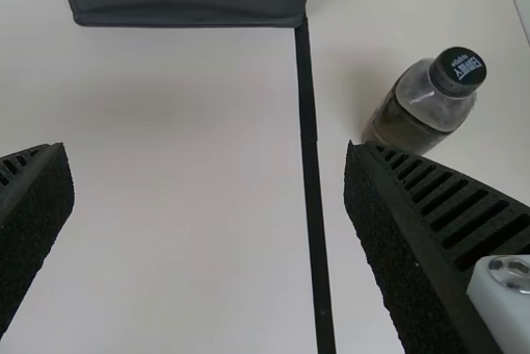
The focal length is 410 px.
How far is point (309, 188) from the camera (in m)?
0.45
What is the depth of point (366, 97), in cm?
49.9
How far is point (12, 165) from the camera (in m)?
0.10
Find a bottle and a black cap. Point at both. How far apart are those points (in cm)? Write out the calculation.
Bottle: pixel (429, 101), depth ≈ 34.6 cm
Black cap: pixel (457, 73), depth ≈ 32.3 cm
Difference across the image ≈ 2.4 cm
Depth difference = 34.6 - 32.3 = 2.3 cm
Total distance = √(difference across the image² + depth difference²) = √(2.4² + 2.3²) = 3.3 cm
